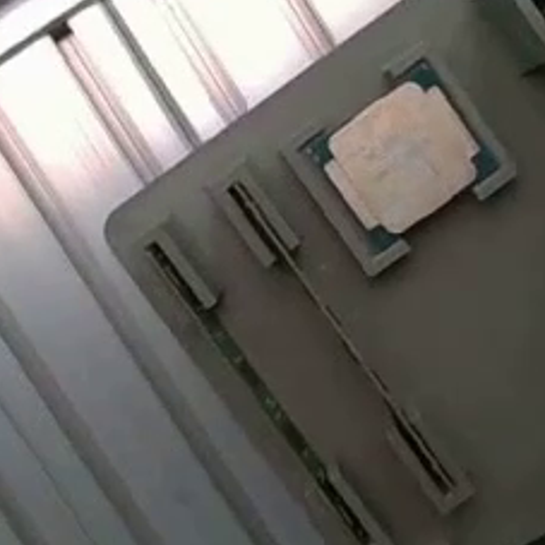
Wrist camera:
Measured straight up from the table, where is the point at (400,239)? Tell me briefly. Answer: It's 18 mm up.
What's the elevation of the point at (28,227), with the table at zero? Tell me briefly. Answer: Its height is 0 mm.
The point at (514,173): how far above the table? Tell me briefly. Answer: Its height is 19 mm.
